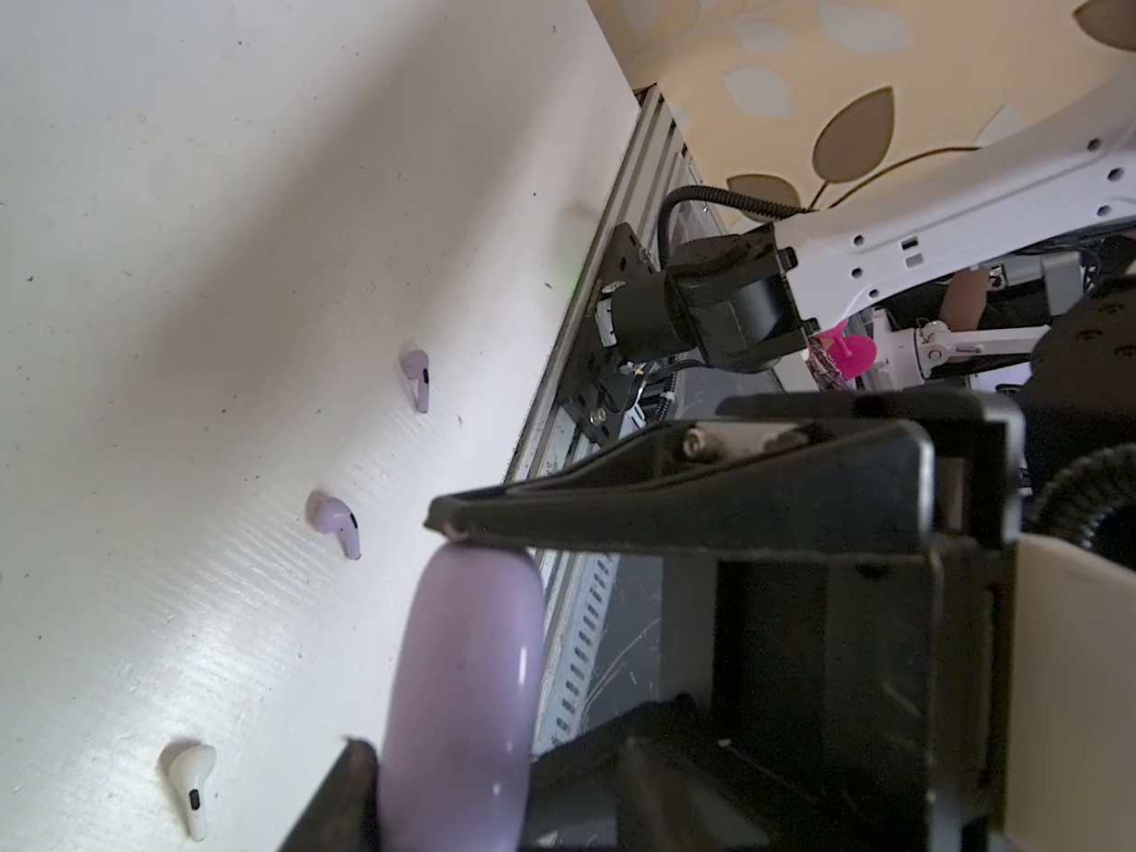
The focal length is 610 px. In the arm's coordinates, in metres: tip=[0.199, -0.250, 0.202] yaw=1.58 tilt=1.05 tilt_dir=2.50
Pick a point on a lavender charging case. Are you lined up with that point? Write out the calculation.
Lavender charging case: at (464, 727)
Going straight down, the gripper lands at: (110, 693)
Offset right in the image ≈ -0.015 m (measured parallel to the ground, though from here the point appears right of the landing spot)
Offset up in the image ≈ 0.009 m (measured parallel to the ground, though from here the point appears below the landing spot)
Image right, in the arm's axes = (cos(yaw), sin(yaw)) = (cos(1.58), sin(1.58)) = (-0.009, 1.000)
Image up, in the arm's axes = (-sin(yaw), cos(yaw)) = (-1.000, -0.009)
Move = offset right × image right + offset up × image up = -0.015 × (-0.009, 1.000) + 0.009 × (-1.000, -0.009) = (-0.009, -0.015) m
New position = tip + move = (0.199, -0.250) + (-0.009, -0.015) = (0.190, -0.265) m
Distance to move = √((-0.009)² + (-0.015)²) = 0.017 m
Lined up (within 0.02 m)? 0.017 < 0.02, so yes
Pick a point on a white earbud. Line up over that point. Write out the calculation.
White earbud: at (190, 784)
Going straight down, the gripper lands at: (110, 693)
Offset right in the image ≈ 0.030 m
Offset up in the image ≈ -0.031 m
Image right, in the arm's axes = (cos(yaw), sin(yaw)) = (cos(1.58), sin(1.58)) = (-0.009, 1.000)
Image up, in the arm's axes = (-sin(yaw), cos(yaw)) = (-1.000, -0.009)
Move = offset right × image right + offset up × image up = 0.030 × (-0.009, 1.000) + (-0.031) × (-1.000, -0.009) = (0.031, 0.030) m
New position = tip + move = (0.199, -0.250) + (0.031, 0.030) = (0.230, -0.220) m
Distance to move = √(0.031² + 0.030²) = 0.043 m
Already lined up (within 0.02 m)? 0.043 ≥ 0.02, so no
